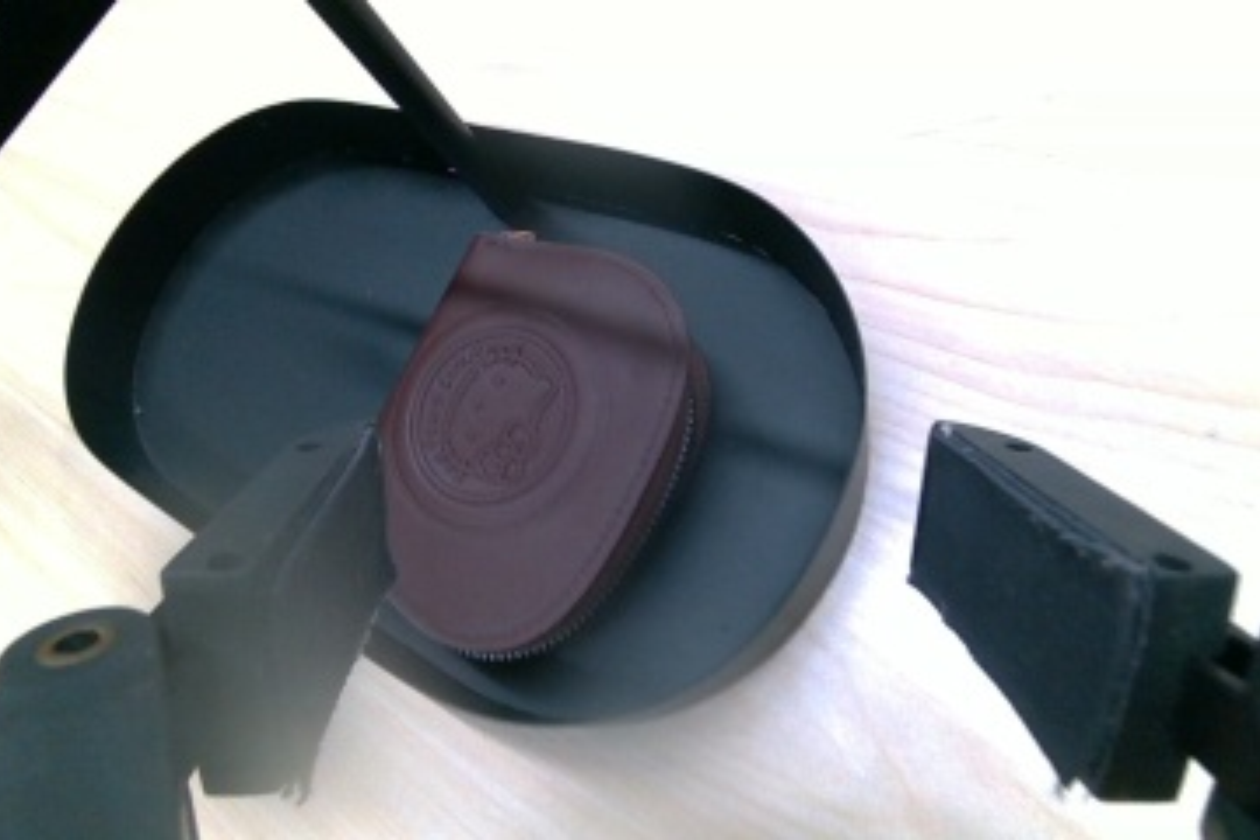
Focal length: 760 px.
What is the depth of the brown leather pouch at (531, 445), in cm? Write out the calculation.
Actual size ≈ 10.5 cm
Opposite edges: (434, 634), (628, 261)
Apparent size = sqrt((628 - 434)^2 + (634 - 261)^2) = 420 px
Depth = focal length * actual size / apparent size = 760 * 10.5 / 420 = 19.0 cm
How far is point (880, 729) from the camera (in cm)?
16.7
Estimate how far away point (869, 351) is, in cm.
20.1
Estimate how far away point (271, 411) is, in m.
0.271
